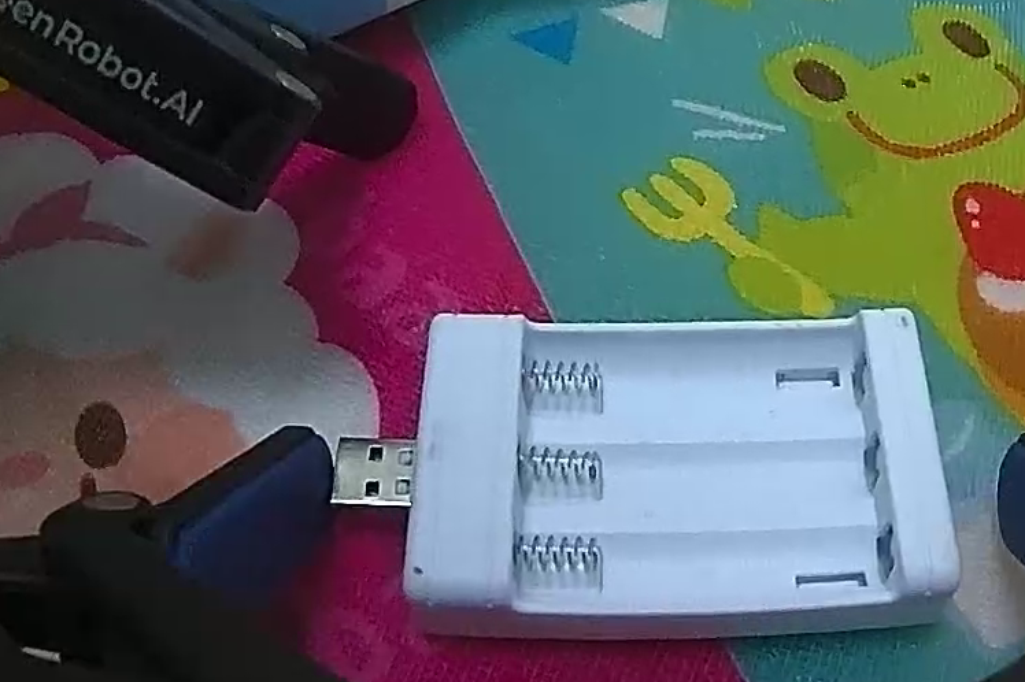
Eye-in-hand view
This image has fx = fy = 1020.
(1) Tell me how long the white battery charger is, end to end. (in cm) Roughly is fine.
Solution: I'd guess 7 cm.
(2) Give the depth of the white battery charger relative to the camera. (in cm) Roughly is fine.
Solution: Depth: 13 cm.
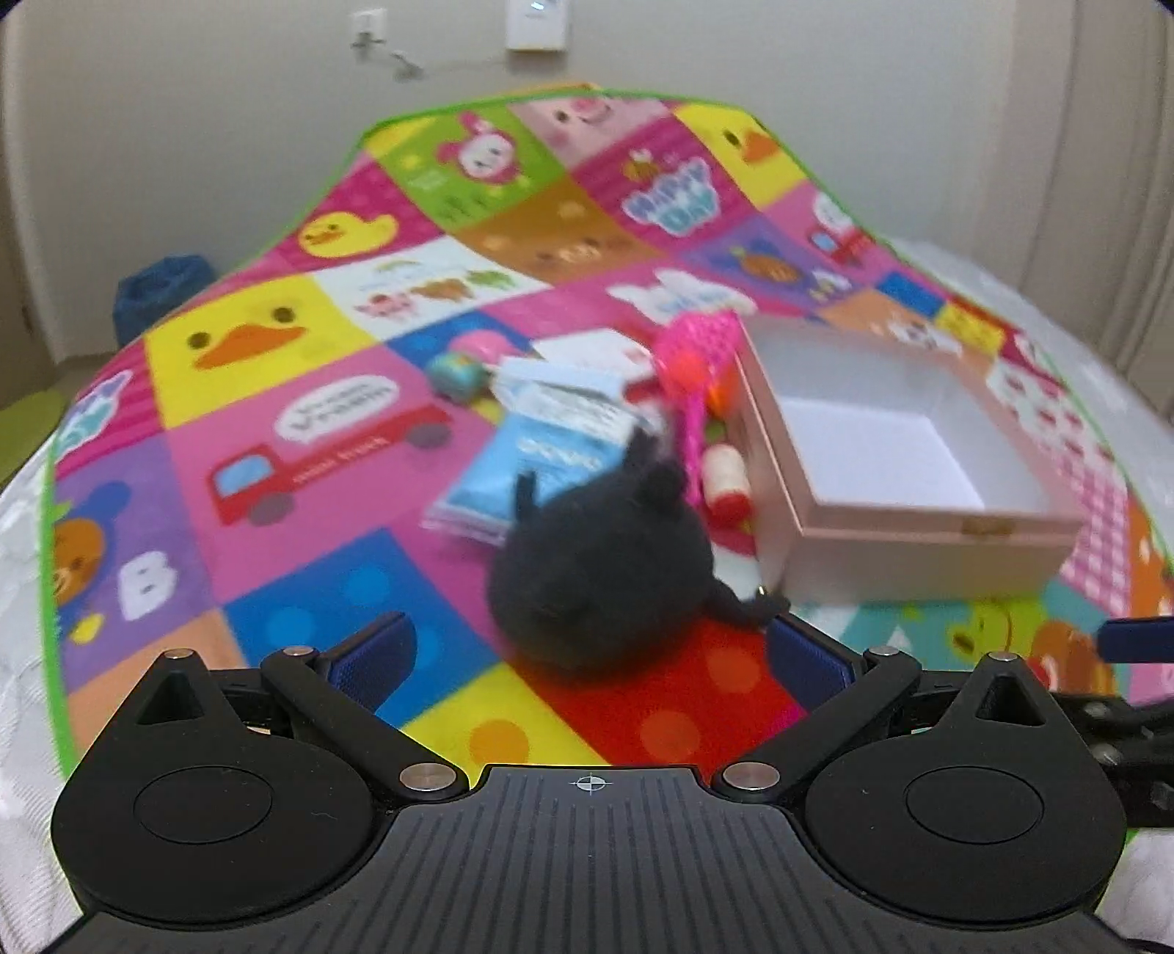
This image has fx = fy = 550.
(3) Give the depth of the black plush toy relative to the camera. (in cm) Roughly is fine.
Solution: Depth: 19 cm.
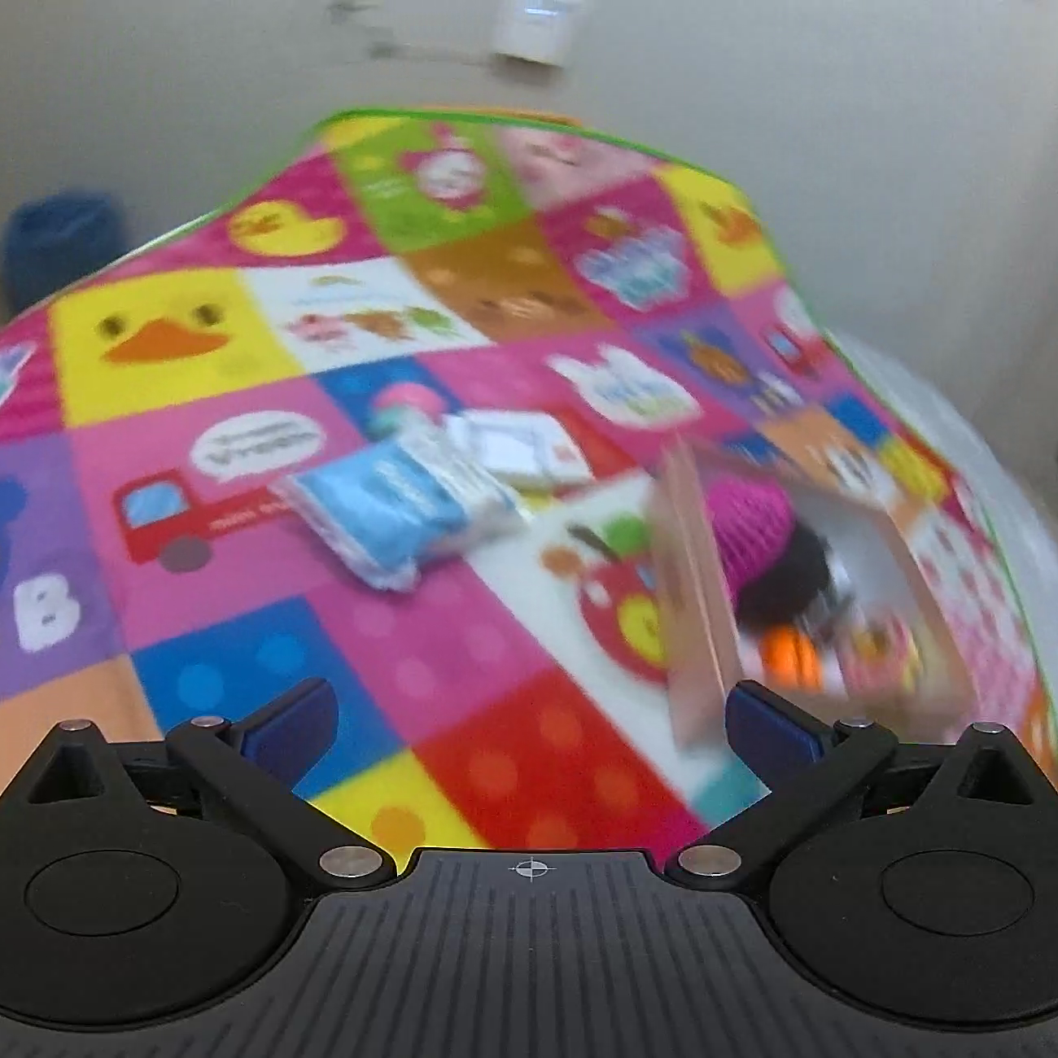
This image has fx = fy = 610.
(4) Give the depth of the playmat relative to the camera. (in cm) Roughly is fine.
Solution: Depth: 31 cm.
